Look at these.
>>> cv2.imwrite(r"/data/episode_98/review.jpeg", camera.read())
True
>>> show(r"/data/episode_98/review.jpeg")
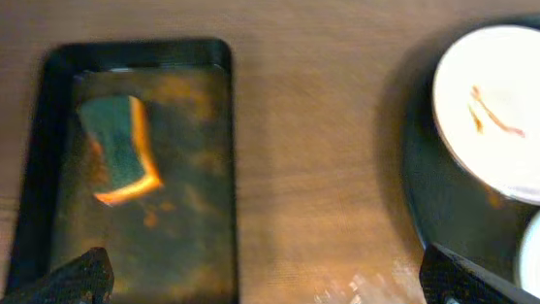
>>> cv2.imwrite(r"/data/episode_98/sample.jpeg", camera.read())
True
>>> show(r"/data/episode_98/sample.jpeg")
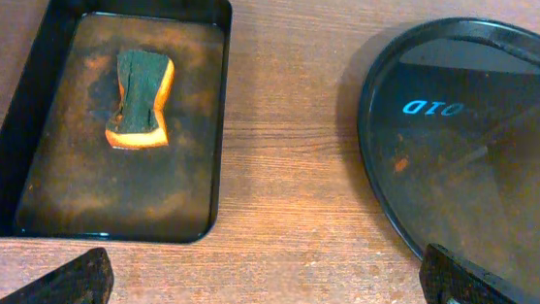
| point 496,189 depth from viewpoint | 14 inches |
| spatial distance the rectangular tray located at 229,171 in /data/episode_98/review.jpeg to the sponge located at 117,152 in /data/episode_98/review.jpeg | 4 inches |
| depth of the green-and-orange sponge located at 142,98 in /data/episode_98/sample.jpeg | 12 inches |
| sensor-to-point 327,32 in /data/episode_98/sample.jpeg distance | 16 inches |
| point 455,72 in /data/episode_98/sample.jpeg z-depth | 16 inches |
